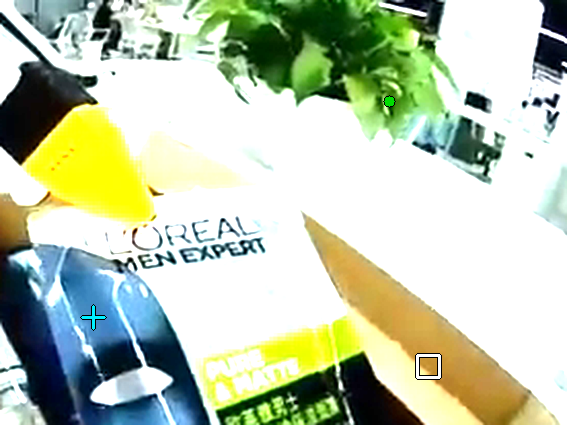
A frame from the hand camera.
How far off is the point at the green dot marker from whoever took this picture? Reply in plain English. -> The distance from the camera to the point at the green dot marker is 58.5 centimetres.
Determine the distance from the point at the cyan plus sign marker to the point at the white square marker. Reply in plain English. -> Straight-line distance, the point at the cyan plus sign marker to the point at the white square marker: 25.9 centimetres.
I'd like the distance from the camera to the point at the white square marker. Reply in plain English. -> The distance from the camera to the point at the white square marker is 29.9 centimetres.
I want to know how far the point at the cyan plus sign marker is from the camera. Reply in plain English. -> Along the camera's viewing axis, the point at the cyan plus sign marker is 12.0 centimetres out.
